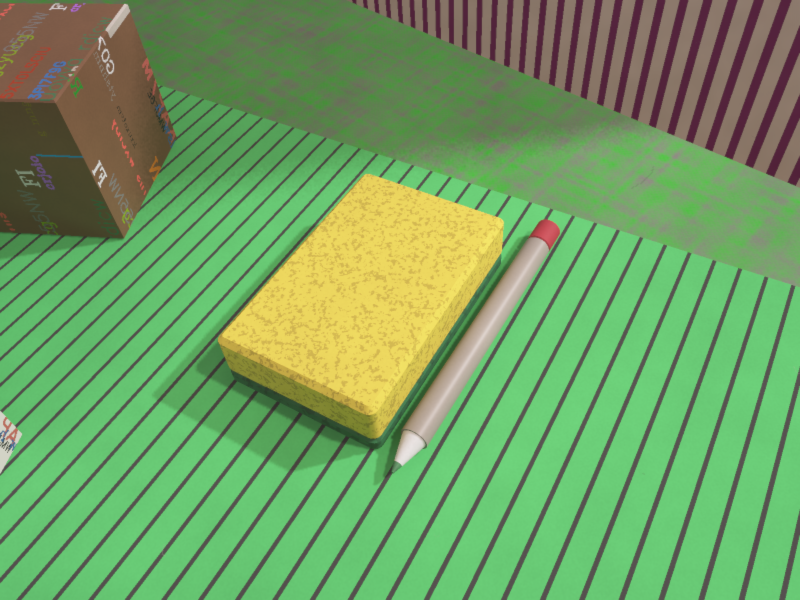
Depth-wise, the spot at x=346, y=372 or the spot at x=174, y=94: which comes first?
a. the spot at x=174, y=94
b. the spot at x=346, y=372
b
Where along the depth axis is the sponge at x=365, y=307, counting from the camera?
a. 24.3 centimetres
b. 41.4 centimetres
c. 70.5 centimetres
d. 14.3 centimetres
a
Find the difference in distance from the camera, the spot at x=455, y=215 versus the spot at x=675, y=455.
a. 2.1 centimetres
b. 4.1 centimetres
b
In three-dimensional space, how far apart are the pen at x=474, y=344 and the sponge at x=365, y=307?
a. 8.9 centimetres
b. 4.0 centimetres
b
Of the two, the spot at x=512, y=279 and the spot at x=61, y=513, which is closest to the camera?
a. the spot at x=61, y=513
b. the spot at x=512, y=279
a
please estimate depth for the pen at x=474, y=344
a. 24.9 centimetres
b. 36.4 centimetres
a
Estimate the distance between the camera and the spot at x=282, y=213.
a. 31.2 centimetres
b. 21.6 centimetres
a
